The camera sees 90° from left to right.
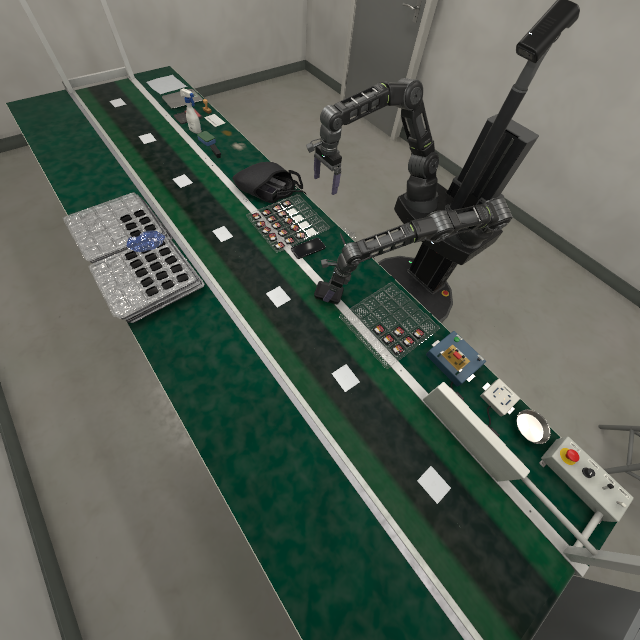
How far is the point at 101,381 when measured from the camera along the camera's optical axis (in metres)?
1.894

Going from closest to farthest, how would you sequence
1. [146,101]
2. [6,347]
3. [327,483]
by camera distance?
[327,483] → [6,347] → [146,101]

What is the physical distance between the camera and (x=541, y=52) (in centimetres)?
94.6

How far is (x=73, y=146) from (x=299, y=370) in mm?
1856

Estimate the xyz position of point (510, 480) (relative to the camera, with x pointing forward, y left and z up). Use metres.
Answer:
(1.081, -0.647, -0.545)

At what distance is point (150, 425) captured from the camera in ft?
5.875

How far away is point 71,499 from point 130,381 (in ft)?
2.051

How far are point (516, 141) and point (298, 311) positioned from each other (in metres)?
1.102

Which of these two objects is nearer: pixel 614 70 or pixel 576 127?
pixel 614 70

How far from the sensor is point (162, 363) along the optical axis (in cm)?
120.0

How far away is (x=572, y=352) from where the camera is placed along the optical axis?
2227 millimetres

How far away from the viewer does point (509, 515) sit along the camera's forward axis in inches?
40.49

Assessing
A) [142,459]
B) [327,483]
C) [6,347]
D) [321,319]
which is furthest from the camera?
[6,347]

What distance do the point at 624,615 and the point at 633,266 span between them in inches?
91.96

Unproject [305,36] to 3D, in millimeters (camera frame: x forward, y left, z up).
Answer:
(3772, 172, 3361)

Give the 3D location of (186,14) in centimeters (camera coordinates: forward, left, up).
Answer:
(296.5, 124.4, 284.6)

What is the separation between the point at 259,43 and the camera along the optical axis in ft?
11.550

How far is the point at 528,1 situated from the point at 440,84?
78.3 cm

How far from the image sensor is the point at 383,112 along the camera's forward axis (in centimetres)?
331.4

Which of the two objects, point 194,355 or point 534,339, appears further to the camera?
point 534,339

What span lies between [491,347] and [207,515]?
79.29 inches

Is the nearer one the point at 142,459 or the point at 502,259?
the point at 142,459

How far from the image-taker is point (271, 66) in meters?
3.777
